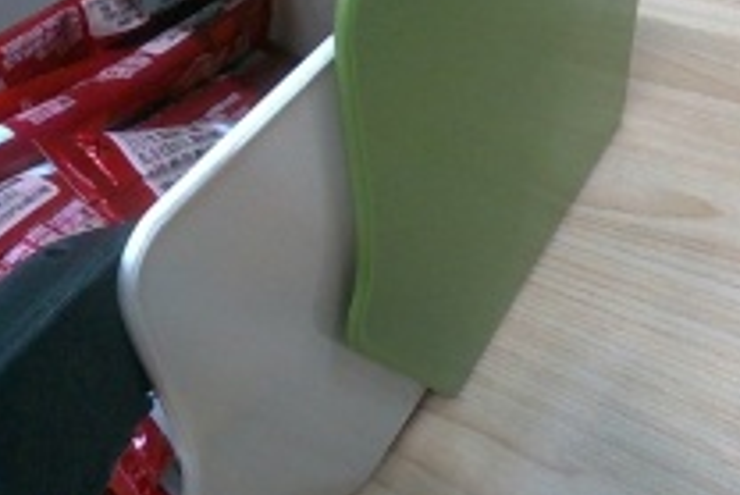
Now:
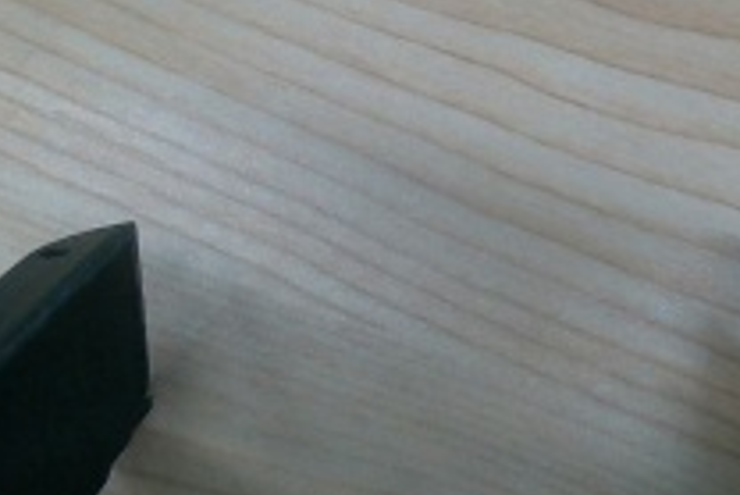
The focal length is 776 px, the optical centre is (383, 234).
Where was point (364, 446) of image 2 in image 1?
out of view
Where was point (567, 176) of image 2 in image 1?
out of view
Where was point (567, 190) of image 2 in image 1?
out of view
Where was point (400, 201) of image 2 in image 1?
out of view
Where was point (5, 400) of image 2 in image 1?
on the gripper
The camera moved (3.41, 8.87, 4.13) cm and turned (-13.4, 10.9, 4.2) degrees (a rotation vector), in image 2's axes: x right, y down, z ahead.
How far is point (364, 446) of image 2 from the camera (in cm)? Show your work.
Same point in image 1: out of view, so can't triangulate
Depth ≈ 9.7 cm
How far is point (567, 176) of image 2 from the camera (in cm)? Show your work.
Same point in image 1: out of view, so can't triangulate
Depth ≈ 11.5 cm
